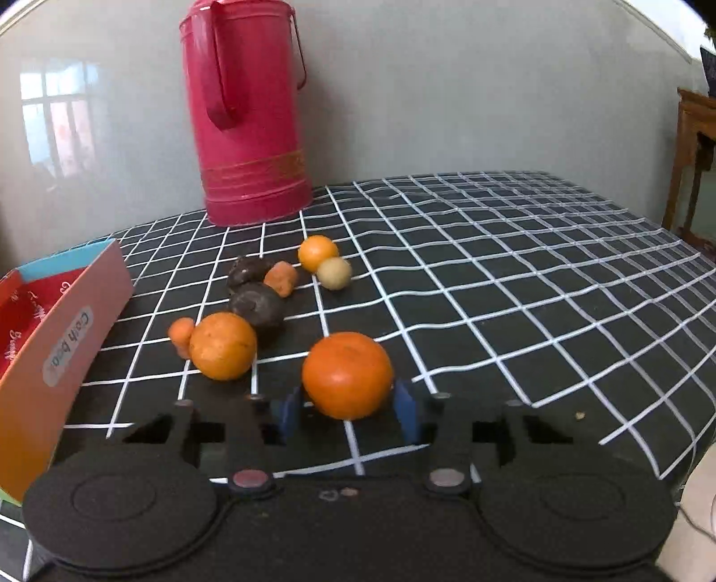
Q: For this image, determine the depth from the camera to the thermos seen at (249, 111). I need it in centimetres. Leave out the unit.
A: 31.2
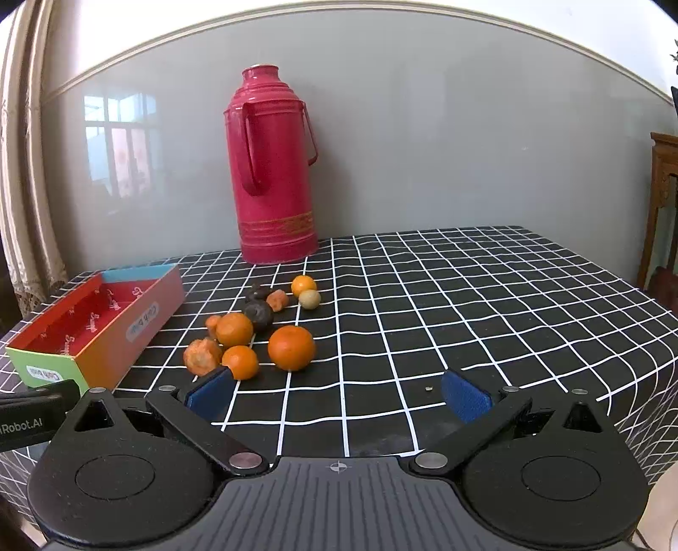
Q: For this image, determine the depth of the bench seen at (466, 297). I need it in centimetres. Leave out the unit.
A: 37.4
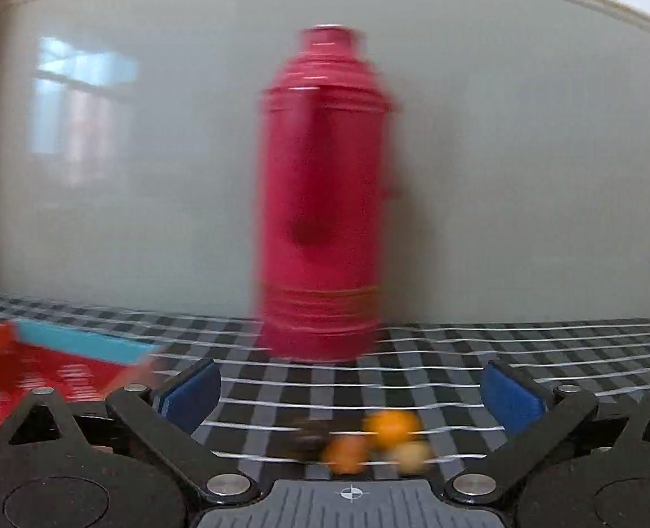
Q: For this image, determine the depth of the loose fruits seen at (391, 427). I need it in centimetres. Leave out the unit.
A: 26.7
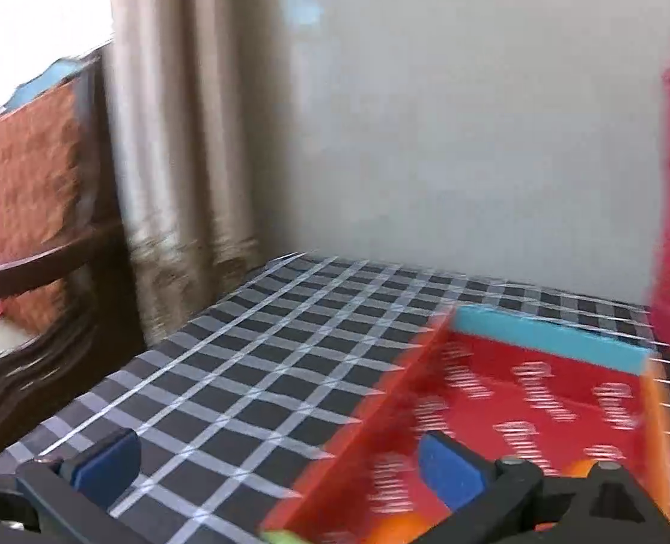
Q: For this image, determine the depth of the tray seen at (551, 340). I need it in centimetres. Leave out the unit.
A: 29.7
